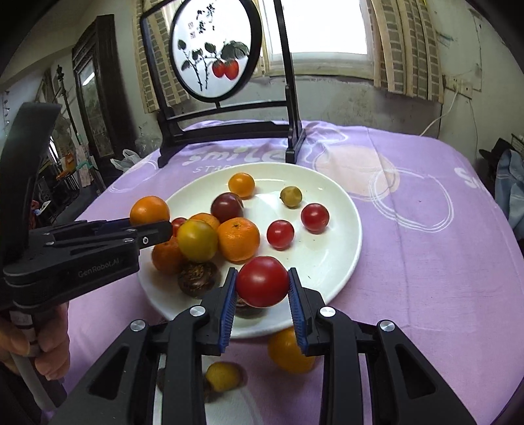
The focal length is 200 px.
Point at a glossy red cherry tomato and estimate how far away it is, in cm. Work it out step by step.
Position in the image: (262, 280)
Edges: (244, 301), (281, 263)
Apparent size = √((281 − 244)² + (301 − 263)²) = 53 px
Real size ≈ 3.0 cm
Depth = focal length × real size / apparent size = 200 × 3.0 / 53 = 11.3 cm
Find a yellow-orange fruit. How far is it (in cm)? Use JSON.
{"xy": [290, 351], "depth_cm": 11.7}
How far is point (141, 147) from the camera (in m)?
1.278
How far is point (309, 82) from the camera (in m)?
0.787
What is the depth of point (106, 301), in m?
0.190
